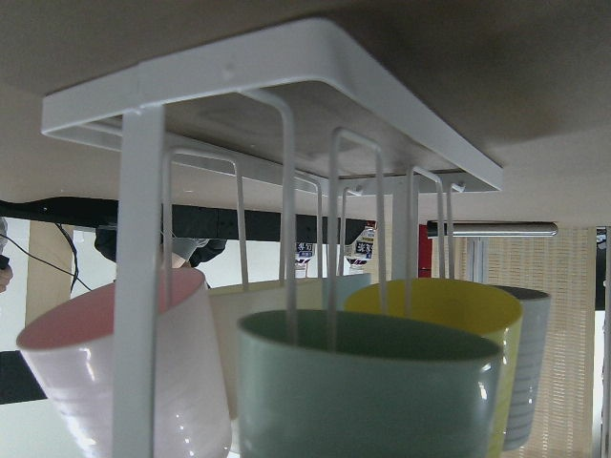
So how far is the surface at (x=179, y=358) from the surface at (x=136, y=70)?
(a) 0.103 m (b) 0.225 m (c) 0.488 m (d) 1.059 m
(a)

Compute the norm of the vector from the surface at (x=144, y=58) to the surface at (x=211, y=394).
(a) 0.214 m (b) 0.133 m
(b)

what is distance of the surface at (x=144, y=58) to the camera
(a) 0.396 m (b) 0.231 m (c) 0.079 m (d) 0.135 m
(d)

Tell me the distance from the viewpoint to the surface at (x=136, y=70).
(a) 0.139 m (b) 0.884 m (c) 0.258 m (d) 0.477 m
(a)

